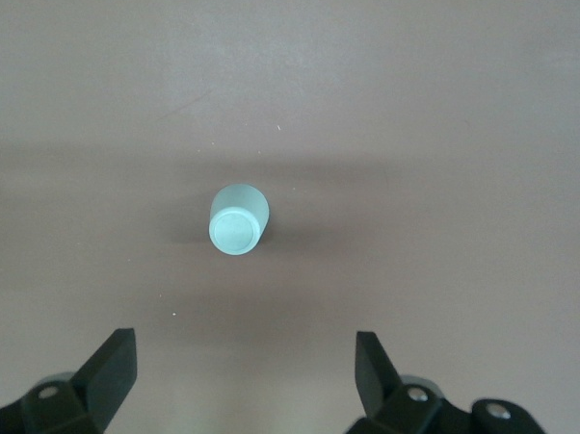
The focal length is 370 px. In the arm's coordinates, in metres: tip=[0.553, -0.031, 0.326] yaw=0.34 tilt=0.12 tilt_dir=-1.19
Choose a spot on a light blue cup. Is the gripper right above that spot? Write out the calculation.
Light blue cup: pixel (240, 208)
Where the gripper would land: (261, 193)
Gap right in the picture ≈ -0.023 m
Gap up in the picture ≈ -0.001 m
Picture right, in the arm's axes = (cos(yaw), sin(yaw)) = (cos(0.34), sin(0.34)) = (0.943, 0.333)
Picture up, in the arm's axes = (-sin(yaw), cos(yaw)) = (-0.333, 0.943)
Move = gap right × picture right + gap up × picture up = -0.023 × (0.943, 0.333) + (-0.001) × (-0.333, 0.943) = (-0.021, -0.009) m
Target = tip + move = (0.553, -0.031) + (-0.021, -0.009) = (0.532, -0.040) m
Distance to move = √((-0.021)² + (-0.009)²) = 0.023 m
Lined up (within 0.02 m)? 0.023 ≥ 0.02, so no
